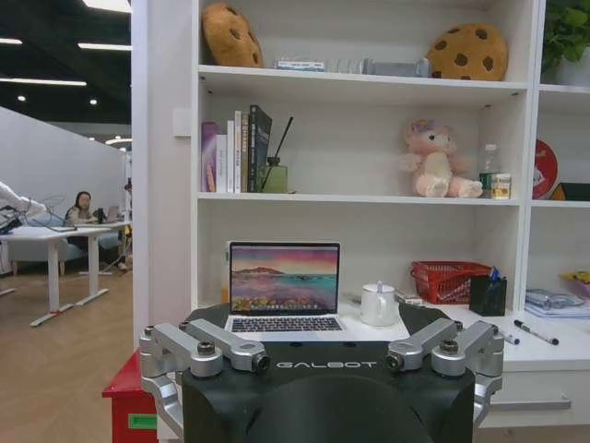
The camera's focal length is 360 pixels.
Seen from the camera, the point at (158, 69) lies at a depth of 1.2 m.
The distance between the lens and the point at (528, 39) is 1.1 m.
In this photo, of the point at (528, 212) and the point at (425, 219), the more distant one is the point at (425, 219).
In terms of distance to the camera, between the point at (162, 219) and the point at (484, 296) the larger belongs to the point at (162, 219).
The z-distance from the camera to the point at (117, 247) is 5.4 m.
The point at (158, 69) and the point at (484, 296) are 1.3 m apart.
